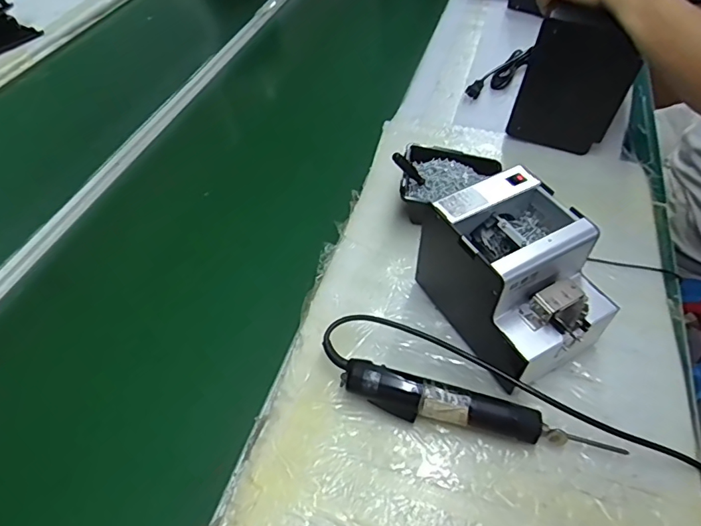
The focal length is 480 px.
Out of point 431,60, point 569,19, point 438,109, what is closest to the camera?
point 569,19

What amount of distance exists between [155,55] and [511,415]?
48.01 inches

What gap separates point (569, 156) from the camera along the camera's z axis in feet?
2.542

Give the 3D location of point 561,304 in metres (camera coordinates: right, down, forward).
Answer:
(0.209, 0.041, 0.478)

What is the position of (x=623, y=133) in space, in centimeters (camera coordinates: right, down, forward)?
(45.6, -21.7, 80.7)

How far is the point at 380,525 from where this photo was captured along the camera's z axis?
0.443 metres

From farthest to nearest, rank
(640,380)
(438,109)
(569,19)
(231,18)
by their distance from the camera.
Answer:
1. (231,18)
2. (438,109)
3. (569,19)
4. (640,380)

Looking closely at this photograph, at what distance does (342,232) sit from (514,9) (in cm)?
87.2

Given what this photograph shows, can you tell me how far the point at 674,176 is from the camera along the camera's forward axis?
941 millimetres

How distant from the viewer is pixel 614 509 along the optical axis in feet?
1.465

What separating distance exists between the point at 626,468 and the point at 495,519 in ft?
0.457

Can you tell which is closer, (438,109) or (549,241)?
(549,241)

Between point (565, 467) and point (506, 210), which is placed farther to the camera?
point (506, 210)

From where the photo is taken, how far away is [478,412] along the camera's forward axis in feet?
1.576

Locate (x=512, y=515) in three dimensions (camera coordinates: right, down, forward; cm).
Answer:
(14.9, 23.3, 44.6)

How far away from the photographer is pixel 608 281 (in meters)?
0.610

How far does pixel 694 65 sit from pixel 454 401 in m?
0.446

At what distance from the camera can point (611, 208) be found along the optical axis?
0.740m

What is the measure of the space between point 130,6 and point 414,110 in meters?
0.917

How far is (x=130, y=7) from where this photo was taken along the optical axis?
1302mm

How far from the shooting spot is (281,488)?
0.465 m

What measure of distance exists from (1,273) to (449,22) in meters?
1.130

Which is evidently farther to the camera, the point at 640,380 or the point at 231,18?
the point at 231,18
